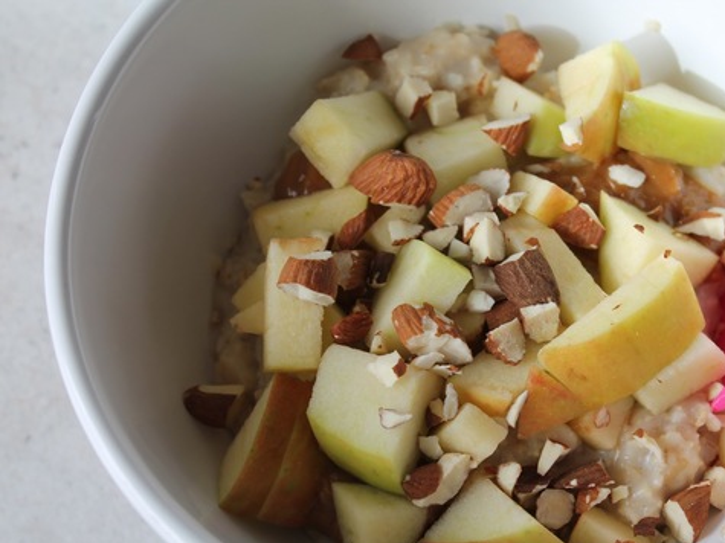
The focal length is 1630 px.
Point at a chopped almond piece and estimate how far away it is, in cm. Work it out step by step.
Position in the image: (394, 179)
Opposite edges: (350, 174), (437, 183)
Size in the image = √((437 − 350)² + (183 − 174)²) = 87 px
True size ≈ 1.5 cm
Depth = focal length × true size / size in the image = 1630 × 1.5 / 87 = 28.1 cm
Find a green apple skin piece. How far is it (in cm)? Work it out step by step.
Position in the image: (626, 336)
Opposite edges: (563, 385), (690, 285)
Size in the image = √((690 − 563)² + (385 − 285)²) = 162 px
True size ≈ 2.7 cm
Depth = focal length × true size / size in the image = 1630 × 2.7 / 162 = 27.2 cm
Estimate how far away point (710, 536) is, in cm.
27.5
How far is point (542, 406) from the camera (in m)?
0.28
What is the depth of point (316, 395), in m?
0.28
